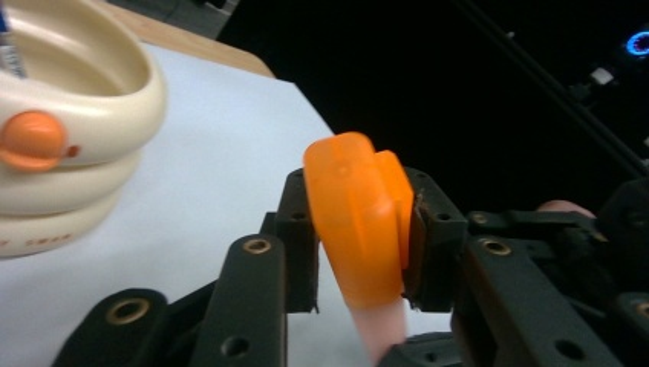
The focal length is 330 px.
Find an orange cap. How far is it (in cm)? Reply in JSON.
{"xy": [357, 219], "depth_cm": 7.7}
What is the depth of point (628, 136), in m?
0.884
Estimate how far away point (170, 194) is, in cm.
25.0
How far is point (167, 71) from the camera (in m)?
0.354
